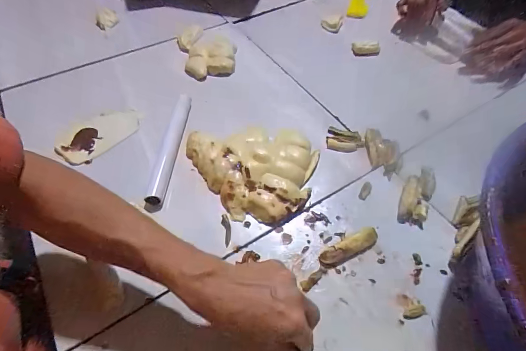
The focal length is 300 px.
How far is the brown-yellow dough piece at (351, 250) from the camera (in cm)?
39.8
